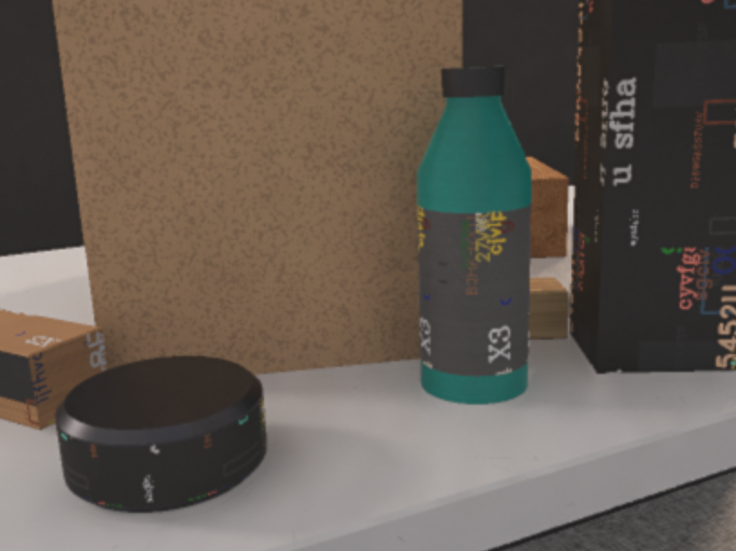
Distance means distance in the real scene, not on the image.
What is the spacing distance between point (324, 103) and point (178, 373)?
0.16m

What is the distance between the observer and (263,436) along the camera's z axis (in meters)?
0.33

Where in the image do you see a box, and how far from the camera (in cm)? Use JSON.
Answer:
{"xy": [666, 167], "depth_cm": 38.8}

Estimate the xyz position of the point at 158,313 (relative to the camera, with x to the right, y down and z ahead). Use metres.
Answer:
(-0.111, 0.020, 0.415)

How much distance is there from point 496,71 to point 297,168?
0.373 feet

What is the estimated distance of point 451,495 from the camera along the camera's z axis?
0.31m

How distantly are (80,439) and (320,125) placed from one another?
0.20m

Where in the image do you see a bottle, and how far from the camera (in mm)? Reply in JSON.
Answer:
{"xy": [474, 246], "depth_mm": 365}

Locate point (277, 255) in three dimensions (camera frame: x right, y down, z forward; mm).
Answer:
(-48, -11, 418)

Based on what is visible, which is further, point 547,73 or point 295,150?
point 547,73

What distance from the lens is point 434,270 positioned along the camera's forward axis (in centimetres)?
37.8

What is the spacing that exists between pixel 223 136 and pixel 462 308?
0.15m

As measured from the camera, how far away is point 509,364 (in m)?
0.38

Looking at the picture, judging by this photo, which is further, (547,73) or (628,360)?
(547,73)

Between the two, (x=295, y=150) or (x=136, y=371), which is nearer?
(x=136, y=371)

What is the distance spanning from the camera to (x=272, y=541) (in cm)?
28.1

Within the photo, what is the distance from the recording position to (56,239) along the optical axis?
2.943 feet

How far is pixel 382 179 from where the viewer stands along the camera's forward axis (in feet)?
1.37

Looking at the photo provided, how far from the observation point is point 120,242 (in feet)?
1.32

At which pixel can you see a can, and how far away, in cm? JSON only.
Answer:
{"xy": [161, 432], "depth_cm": 29.2}
